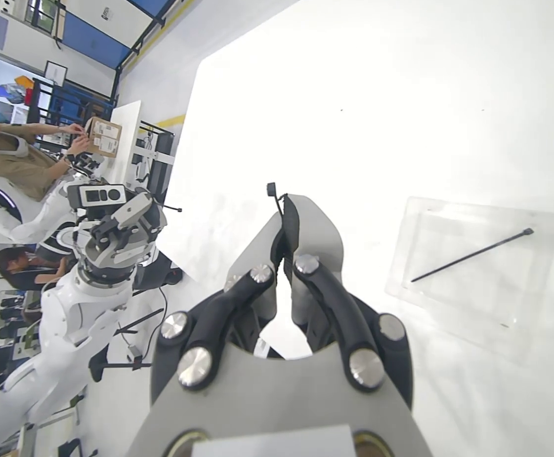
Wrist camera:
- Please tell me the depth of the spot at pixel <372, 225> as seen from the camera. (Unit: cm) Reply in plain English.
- In camera coordinates, the spot at pixel <372, 225> has a depth of 25.7 cm.
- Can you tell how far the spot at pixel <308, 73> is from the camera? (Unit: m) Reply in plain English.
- The spot at pixel <308, 73> appears at a camera distance of 0.343 m.
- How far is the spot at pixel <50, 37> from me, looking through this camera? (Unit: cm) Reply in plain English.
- Along the camera's viewing axis, the spot at pixel <50, 37> is 336.2 cm out.
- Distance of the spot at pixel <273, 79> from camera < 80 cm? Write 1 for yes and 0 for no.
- 1
